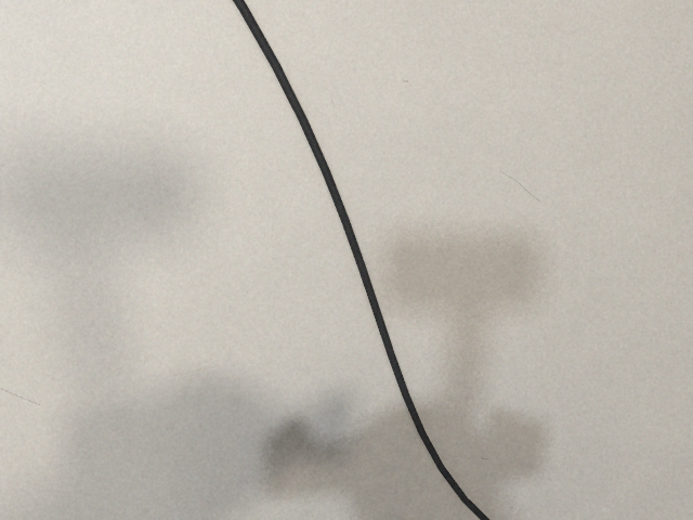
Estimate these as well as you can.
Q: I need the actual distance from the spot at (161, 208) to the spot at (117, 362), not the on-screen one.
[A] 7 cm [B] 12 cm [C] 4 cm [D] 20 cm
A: A
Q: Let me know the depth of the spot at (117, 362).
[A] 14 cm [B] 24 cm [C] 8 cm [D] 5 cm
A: B
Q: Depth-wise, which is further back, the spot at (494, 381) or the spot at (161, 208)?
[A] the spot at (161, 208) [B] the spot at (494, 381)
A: B
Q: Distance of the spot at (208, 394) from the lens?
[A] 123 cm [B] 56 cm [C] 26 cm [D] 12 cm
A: C
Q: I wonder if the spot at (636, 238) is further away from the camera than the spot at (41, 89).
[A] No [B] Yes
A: B
